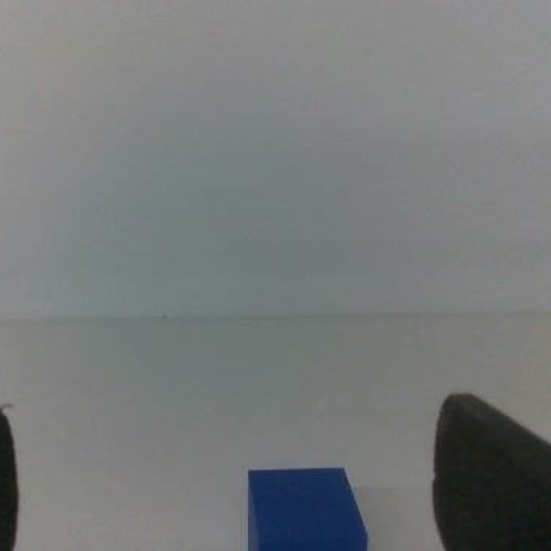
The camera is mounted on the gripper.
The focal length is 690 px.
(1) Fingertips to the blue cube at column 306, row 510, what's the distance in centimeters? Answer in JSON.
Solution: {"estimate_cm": 23.5}
